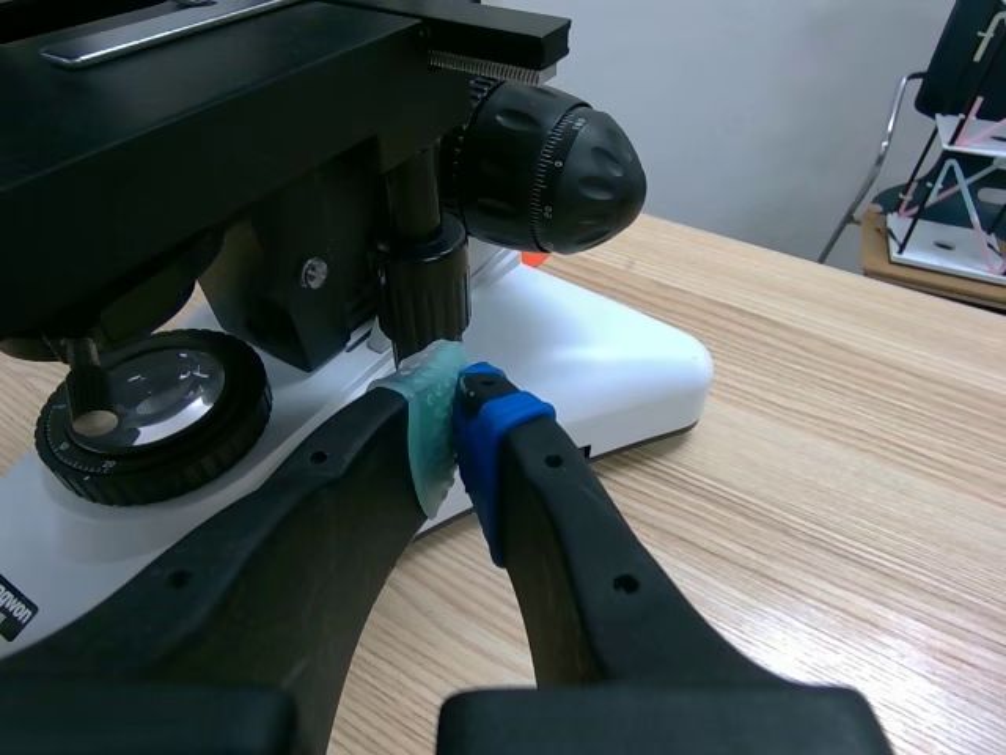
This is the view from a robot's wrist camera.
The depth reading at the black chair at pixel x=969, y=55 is 82 centimeters.
